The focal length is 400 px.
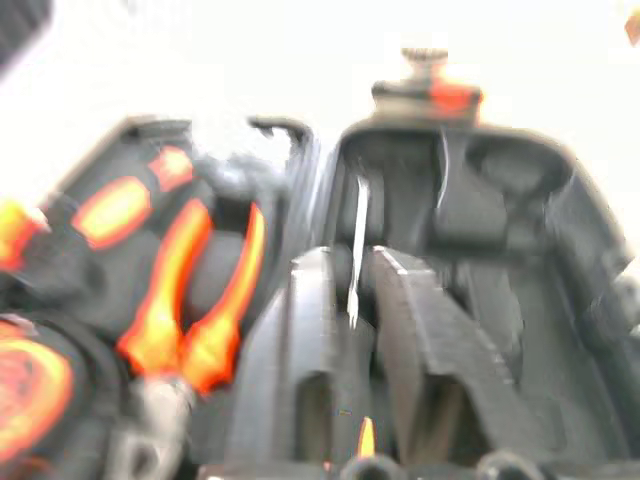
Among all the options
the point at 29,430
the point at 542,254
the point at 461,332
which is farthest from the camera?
the point at 542,254

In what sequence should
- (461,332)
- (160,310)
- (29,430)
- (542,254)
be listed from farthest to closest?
(542,254) → (160,310) → (29,430) → (461,332)

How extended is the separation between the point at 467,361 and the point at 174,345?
0.110m

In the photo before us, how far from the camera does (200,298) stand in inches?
6.19

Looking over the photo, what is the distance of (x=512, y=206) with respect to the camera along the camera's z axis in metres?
0.197

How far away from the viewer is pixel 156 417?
126 millimetres

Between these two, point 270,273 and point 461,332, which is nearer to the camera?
point 461,332

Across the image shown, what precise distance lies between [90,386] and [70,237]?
6.6cm

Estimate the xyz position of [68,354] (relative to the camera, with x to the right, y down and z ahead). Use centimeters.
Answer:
(-8.4, 3.8, 13.3)

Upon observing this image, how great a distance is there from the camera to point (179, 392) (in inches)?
5.15

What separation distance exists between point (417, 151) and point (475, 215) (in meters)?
0.054

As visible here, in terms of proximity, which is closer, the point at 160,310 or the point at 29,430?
the point at 29,430

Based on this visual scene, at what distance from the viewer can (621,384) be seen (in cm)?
14.3

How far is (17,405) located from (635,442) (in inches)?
7.95

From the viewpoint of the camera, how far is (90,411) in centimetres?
12.6

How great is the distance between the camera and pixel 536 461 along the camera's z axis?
5.8 centimetres

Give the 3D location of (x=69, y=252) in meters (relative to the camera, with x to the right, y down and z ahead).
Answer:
(-0.100, 0.004, 0.160)

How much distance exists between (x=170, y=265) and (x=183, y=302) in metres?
0.016

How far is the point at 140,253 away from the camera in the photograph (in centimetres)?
16.6

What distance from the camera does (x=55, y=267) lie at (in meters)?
0.155

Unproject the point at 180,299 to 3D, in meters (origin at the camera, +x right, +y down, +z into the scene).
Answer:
(-0.054, 0.023, 0.156)

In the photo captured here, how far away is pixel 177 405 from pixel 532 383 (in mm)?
130

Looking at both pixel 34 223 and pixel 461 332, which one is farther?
pixel 34 223
